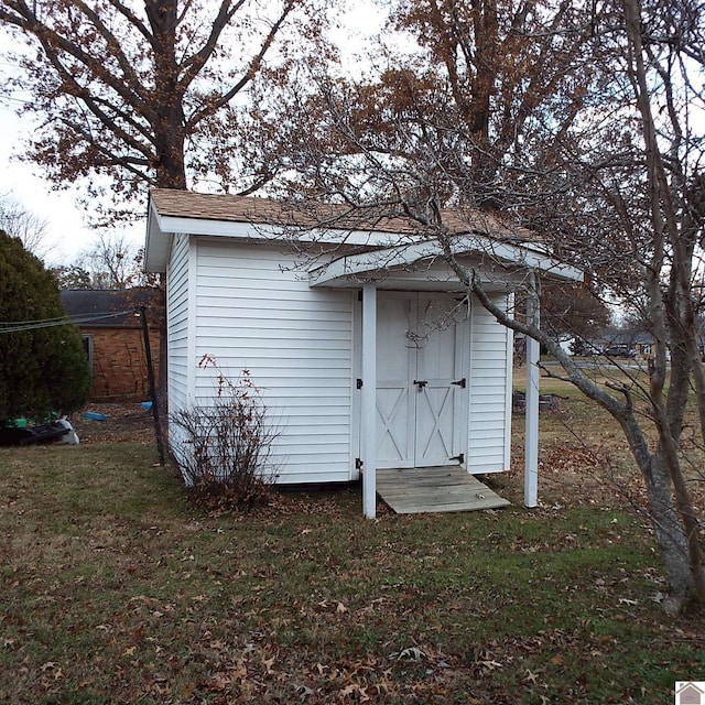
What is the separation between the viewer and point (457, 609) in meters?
3.66

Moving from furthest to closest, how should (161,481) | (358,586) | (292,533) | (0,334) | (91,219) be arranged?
(91,219) > (0,334) > (161,481) > (292,533) > (358,586)

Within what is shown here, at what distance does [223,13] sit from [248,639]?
52.4 feet

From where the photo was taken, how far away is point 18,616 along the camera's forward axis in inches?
138

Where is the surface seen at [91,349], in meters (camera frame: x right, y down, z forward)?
(-7.58, -0.08, 16.78)

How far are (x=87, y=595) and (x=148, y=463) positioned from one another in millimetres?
4457

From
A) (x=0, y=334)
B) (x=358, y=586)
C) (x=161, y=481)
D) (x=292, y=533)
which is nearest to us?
(x=358, y=586)

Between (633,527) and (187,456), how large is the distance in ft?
14.9

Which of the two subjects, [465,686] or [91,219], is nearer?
[465,686]

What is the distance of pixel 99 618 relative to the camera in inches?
138

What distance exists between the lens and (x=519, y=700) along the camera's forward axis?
107 inches

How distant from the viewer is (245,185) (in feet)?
49.0

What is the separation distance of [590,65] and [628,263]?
1983 mm

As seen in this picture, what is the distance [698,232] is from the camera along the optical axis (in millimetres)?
2934

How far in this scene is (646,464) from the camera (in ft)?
10.9

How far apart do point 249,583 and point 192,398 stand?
8.06 ft

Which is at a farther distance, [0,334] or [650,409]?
[0,334]

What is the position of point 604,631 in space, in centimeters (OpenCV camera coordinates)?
(144, 160, 331)

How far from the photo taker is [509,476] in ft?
25.4

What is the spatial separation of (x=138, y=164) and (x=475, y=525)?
41.5ft

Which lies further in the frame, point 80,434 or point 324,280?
point 80,434

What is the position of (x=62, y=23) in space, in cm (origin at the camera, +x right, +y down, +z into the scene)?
(-695, -787, 1380)

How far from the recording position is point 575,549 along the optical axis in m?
4.81
